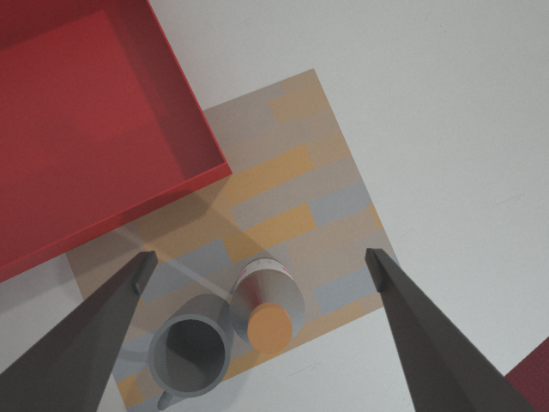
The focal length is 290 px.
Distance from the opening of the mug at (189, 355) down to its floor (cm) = 8.0
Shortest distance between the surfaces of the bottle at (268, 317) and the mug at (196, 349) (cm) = 1.4
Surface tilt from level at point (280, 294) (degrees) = 59
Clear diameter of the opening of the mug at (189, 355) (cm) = 6.2
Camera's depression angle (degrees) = 85
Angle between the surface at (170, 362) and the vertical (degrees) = 1
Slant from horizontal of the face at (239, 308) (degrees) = 59
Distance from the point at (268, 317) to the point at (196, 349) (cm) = 18.2
